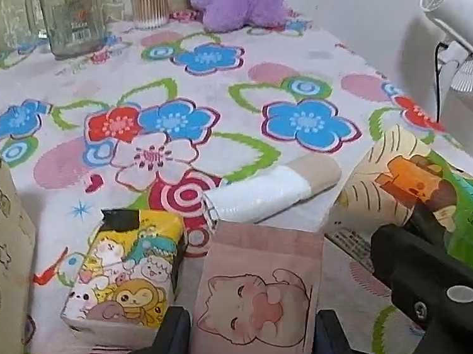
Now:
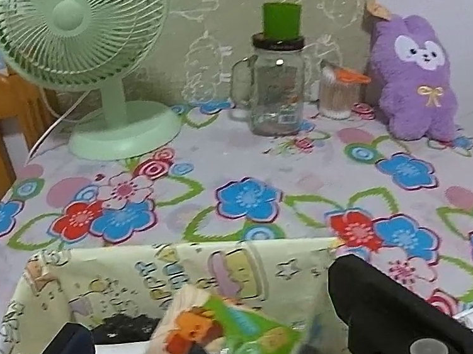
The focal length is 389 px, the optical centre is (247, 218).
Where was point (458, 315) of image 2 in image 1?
[207, 194]
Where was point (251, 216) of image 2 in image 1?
[14, 134]
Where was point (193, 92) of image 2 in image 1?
[14, 38]
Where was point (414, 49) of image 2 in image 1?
out of view
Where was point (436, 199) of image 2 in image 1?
[233, 78]
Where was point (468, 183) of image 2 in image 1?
[285, 59]
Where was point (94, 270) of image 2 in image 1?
out of view
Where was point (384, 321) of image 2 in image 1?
on the gripper
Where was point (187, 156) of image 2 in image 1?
out of view
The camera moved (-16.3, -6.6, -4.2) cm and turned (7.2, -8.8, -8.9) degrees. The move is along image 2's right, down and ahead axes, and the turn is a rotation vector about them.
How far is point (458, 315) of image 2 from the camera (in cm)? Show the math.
In image 1: (207, 194)
Lens distortion: too large to triangulate
Depth by eye ~ 28.4 cm
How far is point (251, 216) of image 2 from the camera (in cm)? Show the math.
In image 1: (14, 134)
Lens distortion: too large to triangulate
Depth by eye ~ 39.9 cm
